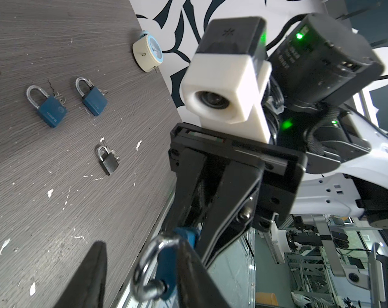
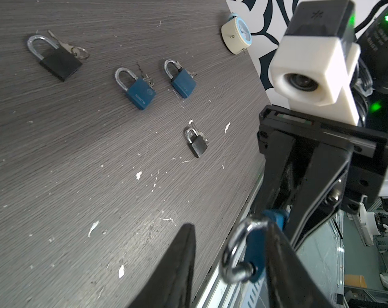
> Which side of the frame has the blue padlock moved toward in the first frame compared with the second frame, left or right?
Left.
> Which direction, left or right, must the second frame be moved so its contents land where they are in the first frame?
Left.
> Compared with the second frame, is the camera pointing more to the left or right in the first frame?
Right.
